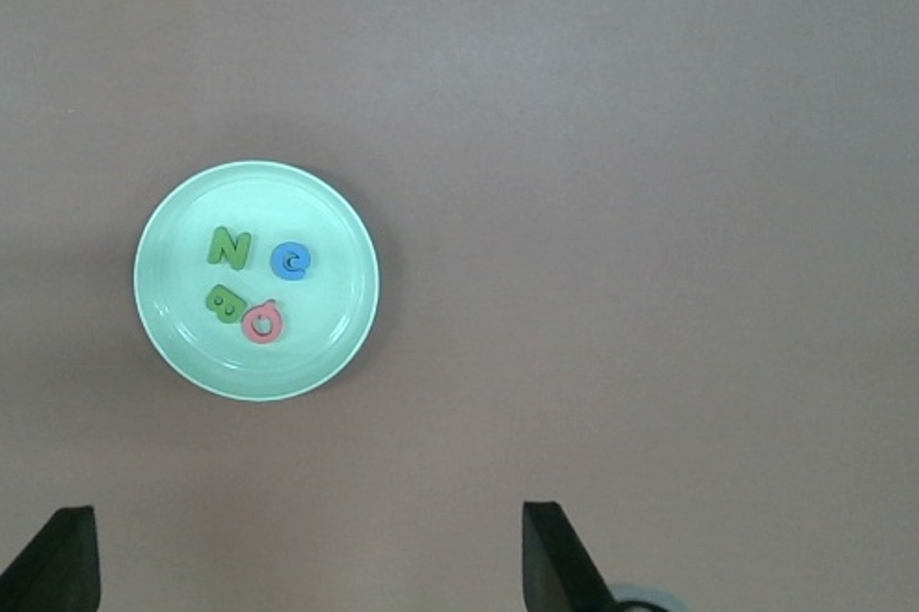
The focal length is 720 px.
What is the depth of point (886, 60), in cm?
57.3
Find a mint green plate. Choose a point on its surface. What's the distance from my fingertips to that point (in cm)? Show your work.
Where the fingertips would meet: at (310, 516), depth ≈ 16.4 cm
Mint green plate: at (231, 348), depth ≈ 60.9 cm
Ahead = object depth − fingertip depth = 60.9 − 16.4 = 44.5 cm
Right of the fingertips ≈ -9.6 cm
Down from the fingertips ≈ 2.0 cm
Total distance = √(ahead² + right² + down²) = √(44.5² + (-9.6)² + 2.0²) = 45.6 cm
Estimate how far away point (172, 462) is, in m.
0.633
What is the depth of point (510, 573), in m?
0.645
